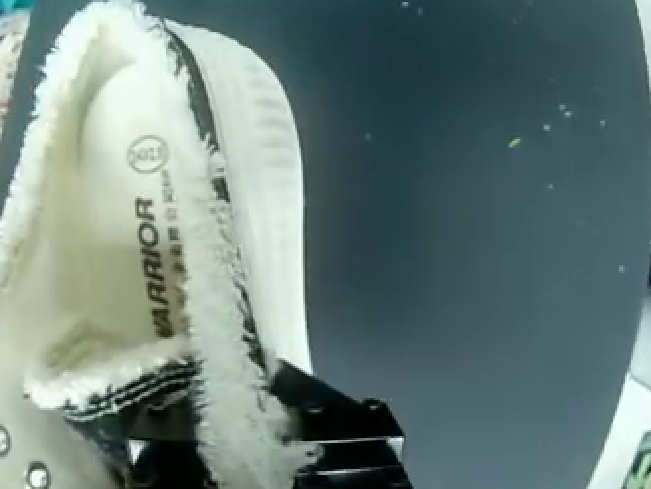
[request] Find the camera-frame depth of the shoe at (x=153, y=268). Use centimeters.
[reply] 11.8 centimetres.
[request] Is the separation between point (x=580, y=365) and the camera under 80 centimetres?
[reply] Yes.
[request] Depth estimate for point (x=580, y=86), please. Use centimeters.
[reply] 29.8 centimetres.
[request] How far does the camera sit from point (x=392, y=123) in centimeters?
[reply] 31.9 centimetres.
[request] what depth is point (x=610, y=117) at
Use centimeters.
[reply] 29.6 centimetres.
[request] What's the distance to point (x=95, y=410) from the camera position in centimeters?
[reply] 8.9 centimetres.
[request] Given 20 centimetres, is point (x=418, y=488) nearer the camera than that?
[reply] No.
